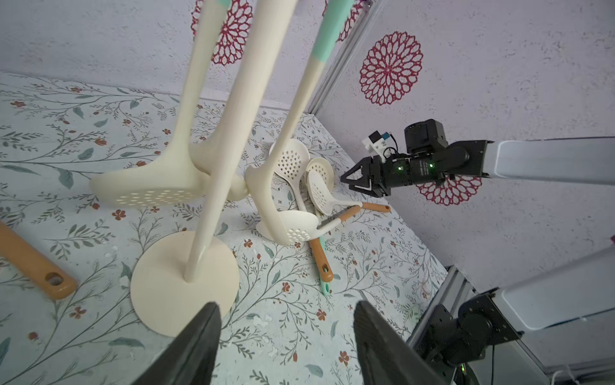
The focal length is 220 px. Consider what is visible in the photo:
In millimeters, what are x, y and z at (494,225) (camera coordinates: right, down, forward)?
(557, 88, 589)

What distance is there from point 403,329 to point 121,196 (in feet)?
1.648

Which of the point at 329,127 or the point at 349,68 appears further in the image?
the point at 329,127

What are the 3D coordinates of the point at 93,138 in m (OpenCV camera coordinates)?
(-0.344, -0.084, 0.372)

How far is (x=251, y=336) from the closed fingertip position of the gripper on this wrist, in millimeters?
248

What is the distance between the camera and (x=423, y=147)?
1.456 ft

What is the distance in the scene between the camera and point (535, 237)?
0.537 m

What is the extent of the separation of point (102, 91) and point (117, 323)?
17.28 inches

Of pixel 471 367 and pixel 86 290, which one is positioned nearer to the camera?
pixel 86 290

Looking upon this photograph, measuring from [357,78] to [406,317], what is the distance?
2.399 feet

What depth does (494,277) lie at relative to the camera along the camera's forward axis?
60.5 centimetres

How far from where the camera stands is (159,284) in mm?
282

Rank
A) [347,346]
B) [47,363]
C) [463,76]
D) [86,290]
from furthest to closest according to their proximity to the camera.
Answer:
[463,76]
[347,346]
[86,290]
[47,363]

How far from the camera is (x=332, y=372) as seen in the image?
12.38 inches

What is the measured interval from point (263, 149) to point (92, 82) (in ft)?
1.303

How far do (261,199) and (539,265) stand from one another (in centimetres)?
74.6

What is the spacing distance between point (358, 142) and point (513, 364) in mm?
697

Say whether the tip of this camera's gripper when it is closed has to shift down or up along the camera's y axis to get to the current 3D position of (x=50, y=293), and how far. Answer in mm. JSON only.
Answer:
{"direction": "down", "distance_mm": 50}

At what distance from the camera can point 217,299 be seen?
0.989 feet

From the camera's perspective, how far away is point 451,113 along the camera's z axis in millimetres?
618

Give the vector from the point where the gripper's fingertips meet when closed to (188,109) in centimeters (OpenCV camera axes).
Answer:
(-7.5, -10.6, 6.2)

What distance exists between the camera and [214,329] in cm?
8.0

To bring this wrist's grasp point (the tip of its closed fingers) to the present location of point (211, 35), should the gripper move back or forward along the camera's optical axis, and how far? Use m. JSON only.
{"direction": "forward", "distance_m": 0.039}

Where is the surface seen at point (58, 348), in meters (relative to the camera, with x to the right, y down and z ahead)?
(-0.232, 0.148, 0.213)

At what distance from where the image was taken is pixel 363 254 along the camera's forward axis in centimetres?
50.1

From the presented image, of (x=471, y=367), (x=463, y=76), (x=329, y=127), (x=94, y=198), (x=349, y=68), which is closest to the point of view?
(x=94, y=198)

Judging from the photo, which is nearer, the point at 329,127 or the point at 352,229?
the point at 352,229
